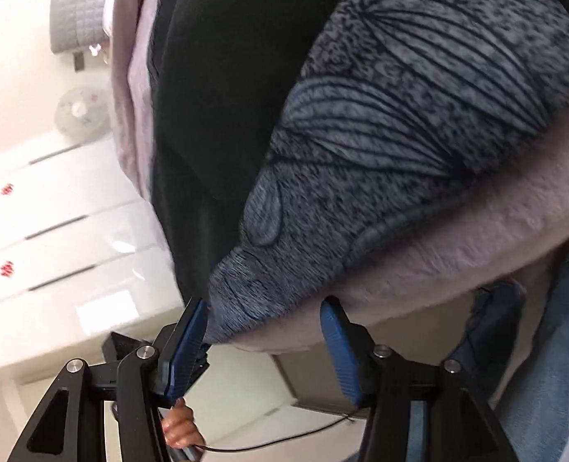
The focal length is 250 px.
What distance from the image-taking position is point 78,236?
1.223 metres

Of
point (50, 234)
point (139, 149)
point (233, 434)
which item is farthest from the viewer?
point (233, 434)

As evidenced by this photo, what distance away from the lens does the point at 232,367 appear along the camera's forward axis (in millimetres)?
1656

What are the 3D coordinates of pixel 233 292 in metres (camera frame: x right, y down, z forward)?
(-0.031, 0.037, 0.149)

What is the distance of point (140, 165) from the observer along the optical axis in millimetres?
607

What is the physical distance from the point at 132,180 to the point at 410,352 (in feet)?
3.850

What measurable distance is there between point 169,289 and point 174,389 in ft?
4.951

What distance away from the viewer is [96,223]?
1.322 meters

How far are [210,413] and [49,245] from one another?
1621 mm

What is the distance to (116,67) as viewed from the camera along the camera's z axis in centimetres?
40.3

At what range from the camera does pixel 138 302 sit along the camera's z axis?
4.130ft

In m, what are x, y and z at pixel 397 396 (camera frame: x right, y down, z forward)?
(0.031, 0.044, 0.052)

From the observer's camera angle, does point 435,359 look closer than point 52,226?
Yes

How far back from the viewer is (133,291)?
127.3 cm

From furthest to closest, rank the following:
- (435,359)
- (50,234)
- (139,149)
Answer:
(50,234)
(435,359)
(139,149)

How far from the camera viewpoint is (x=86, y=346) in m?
1.025

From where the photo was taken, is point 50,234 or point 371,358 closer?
point 371,358

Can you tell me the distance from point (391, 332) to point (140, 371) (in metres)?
1.024

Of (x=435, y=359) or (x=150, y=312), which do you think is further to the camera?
(x=150, y=312)

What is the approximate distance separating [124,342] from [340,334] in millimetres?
351

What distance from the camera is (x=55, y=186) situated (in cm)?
125.4

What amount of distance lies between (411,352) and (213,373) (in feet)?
4.536

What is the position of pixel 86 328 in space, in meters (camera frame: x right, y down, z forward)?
(-1.120, 0.559, 1.041)
